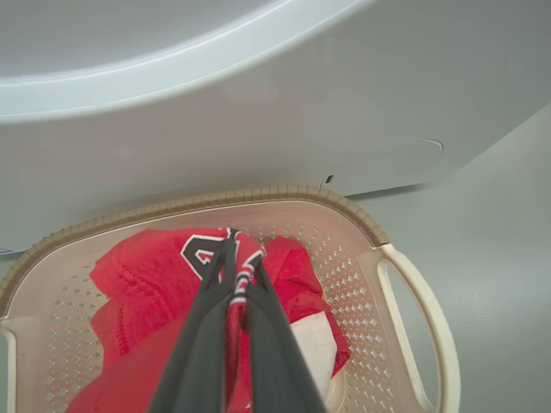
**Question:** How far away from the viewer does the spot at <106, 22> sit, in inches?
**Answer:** Approximately 5 inches

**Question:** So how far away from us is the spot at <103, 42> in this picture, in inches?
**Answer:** Approximately 5 inches

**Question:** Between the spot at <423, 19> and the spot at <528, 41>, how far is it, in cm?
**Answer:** Approximately 7 centimeters

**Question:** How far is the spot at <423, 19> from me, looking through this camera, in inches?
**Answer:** Approximately 6 inches

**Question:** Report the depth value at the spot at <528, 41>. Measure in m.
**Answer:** Approximately 0.17 meters

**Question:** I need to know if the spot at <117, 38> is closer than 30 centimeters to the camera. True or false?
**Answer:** True

